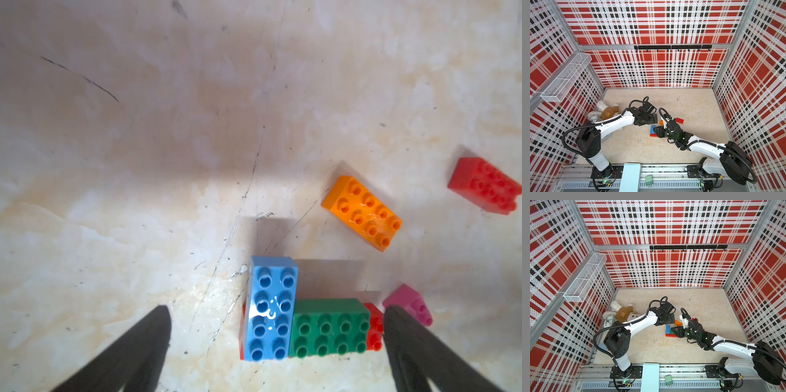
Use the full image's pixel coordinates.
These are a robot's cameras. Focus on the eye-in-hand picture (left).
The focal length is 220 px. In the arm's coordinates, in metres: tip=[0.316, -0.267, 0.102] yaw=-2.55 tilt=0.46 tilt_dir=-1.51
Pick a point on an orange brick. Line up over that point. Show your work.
Orange brick: pixel (363, 212)
Where the gripper would land: (256, 268)
Error right in the image ≈ 0.091 m
Error up in the image ≈ 0.029 m
Image right, in the arm's axes = (cos(yaw), sin(yaw)) = (cos(-2.55), sin(-2.55)) = (-0.830, -0.558)
Image up, in the arm's axes = (-sin(yaw), cos(yaw)) = (0.558, -0.830)
Move = error right · image right + error up · image up = 0.091 · (-0.830, -0.558) + 0.029 · (0.558, -0.830) = (-0.059, -0.075) m
Goal = tip + move = (0.316, -0.267) + (-0.059, -0.075) = (0.257, -0.342) m
Length of the move = √((-0.059)² + (-0.075)²) = 0.095 m
Lined up before the move (within 0.02 m)? 0.095 ≥ 0.02, so no
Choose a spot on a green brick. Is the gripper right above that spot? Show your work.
Green brick: pixel (331, 327)
Where the gripper would land: (256, 268)
Error right in the image ≈ 0.055 m
Error up in the image ≈ -0.047 m
Image right, in the arm's axes = (cos(yaw), sin(yaw)) = (cos(-2.55), sin(-2.55)) = (-0.830, -0.558)
Image up, in the arm's axes = (-sin(yaw), cos(yaw)) = (0.558, -0.830)
Move = error right · image right + error up · image up = 0.055 · (-0.830, -0.558) + (-0.047) · (0.558, -0.830) = (-0.072, 0.008) m
Goal = tip + move = (0.316, -0.267) + (-0.072, 0.008) = (0.244, -0.259) m
Length of the move = √((-0.072)² + 0.008²) = 0.072 m
Lined up (within 0.02 m)? 0.072 ≥ 0.02, so no
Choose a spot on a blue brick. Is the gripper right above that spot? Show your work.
Blue brick: pixel (270, 288)
Where the gripper would land: (256, 268)
Error right in the image ≈ 0.009 m
Error up in the image ≈ -0.015 m
Image right, in the arm's axes = (cos(yaw), sin(yaw)) = (cos(-2.55), sin(-2.55)) = (-0.830, -0.558)
Image up, in the arm's axes = (-sin(yaw), cos(yaw)) = (0.558, -0.830)
Move = error right · image right + error up · image up = 0.009 · (-0.830, -0.558) + (-0.015) · (0.558, -0.830) = (-0.016, 0.007) m
Goal = tip + move = (0.316, -0.267) + (-0.016, 0.007) = (0.300, -0.260) m
Length of the move = √((-0.016)² + 0.007²) = 0.017 m
Lined up (within 0.02 m)? 0.017 < 0.02, so yes
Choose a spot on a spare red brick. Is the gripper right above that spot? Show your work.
Spare red brick: pixel (485, 185)
Where the gripper would land: (256, 268)
Error right in the image ≈ 0.217 m
Error up in the image ≈ 0.048 m
Image right, in the arm's axes = (cos(yaw), sin(yaw)) = (cos(-2.55), sin(-2.55)) = (-0.830, -0.558)
Image up, in the arm's axes = (-sin(yaw), cos(yaw)) = (0.558, -0.830)
Move = error right · image right + error up · image up = 0.217 · (-0.830, -0.558) + 0.048 · (0.558, -0.830) = (-0.153, -0.161) m
Goal = tip + move = (0.316, -0.267) + (-0.153, -0.161) = (0.163, -0.428) m
Length of the move = √((-0.153)² + (-0.161)²) = 0.222 m
Lined up (within 0.02 m)? 0.222 ≥ 0.02, so no
